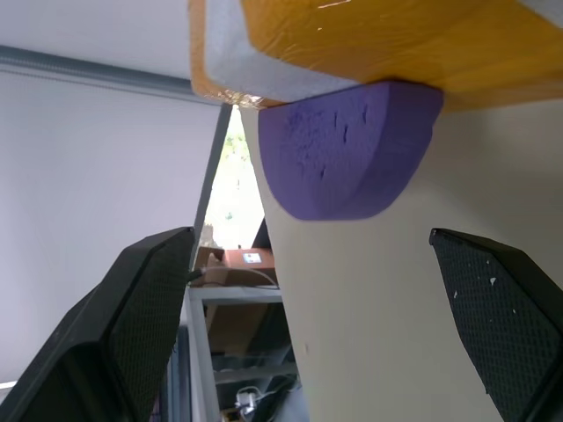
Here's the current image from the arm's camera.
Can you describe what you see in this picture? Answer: A purple, foam-like piece with a curved edge and small slits sits on a pale surface beneath something glossy and orange-yellow, with two dark textured gripper fingers at the sides and a cluttered room in the background.
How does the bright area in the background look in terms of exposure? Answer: Overexposed and washed out.
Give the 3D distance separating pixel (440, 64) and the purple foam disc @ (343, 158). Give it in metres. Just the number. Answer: 0.037
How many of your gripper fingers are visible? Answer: Two gripper fingers are visible.
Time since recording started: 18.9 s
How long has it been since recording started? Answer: 18.9 seconds
